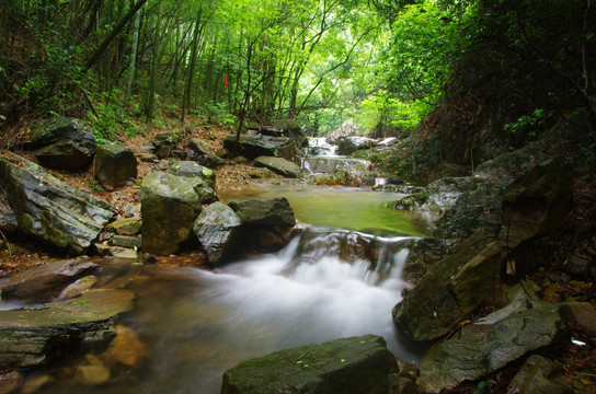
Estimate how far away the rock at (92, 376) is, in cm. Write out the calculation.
Edges: (77, 376), (110, 376)
Real span: about 27.7 cm
Span in pixels = 110 - 77 = 33 px
Focal length: about 300 px
Distance = focal length * real span / span in pixels = 300 * 27.7 / 33 = 251.8 cm
